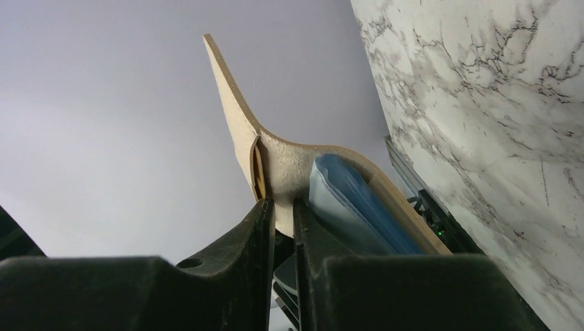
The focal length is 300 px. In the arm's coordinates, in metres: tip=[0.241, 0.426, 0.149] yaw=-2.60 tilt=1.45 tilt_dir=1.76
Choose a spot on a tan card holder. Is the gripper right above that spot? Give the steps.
Tan card holder: pixel (274, 160)
Going straight down, the gripper lands at: (576, 115)
Gap right in the picture ≈ -0.026 m
Gap up in the picture ≈ 0.003 m
Picture right, in the arm's axes = (cos(yaw), sin(yaw)) = (cos(-2.60), sin(-2.60)) = (-0.857, -0.516)
Picture up, in the arm's axes = (-sin(yaw), cos(yaw)) = (0.516, -0.857)
Move = gap right * picture right + gap up * picture up = -0.026 * (-0.857, -0.516) + 0.003 * (0.516, -0.857) = (0.024, 0.011) m
Target = tip + move = (0.241, 0.426) + (0.024, 0.011) = (0.265, 0.437) m
Length of the move = sqrt(0.024^2 + 0.011^2) = 0.026 m
Lined up (within 0.02 m)? 0.026 >= 0.02, so no
